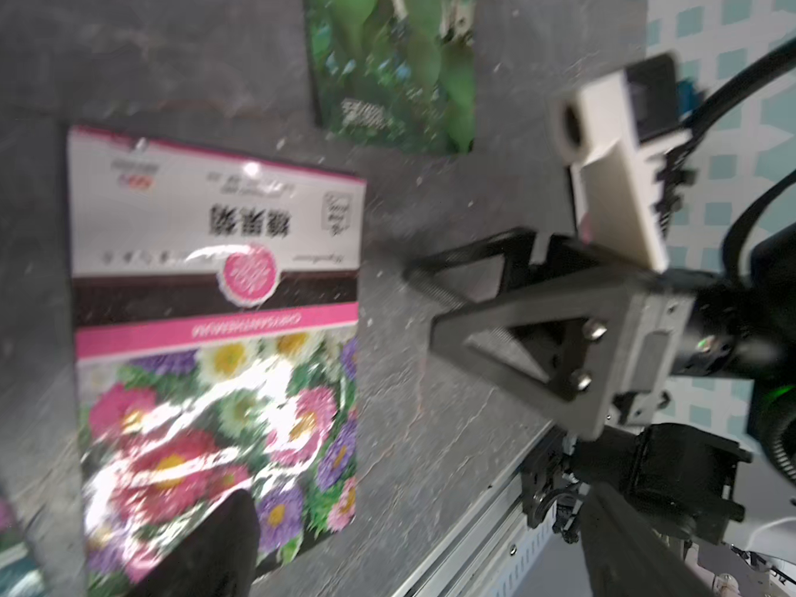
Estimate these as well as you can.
To reach the green packet near column 390, row 1, the hand has to go left.
Relative to where the jaws point in the wrist view, the pink-banded packet near column 217, row 241 is 3.5 centimeters up.
Compared with the jaws, the pink-banded packet near column 217, row 241 is off to the left.
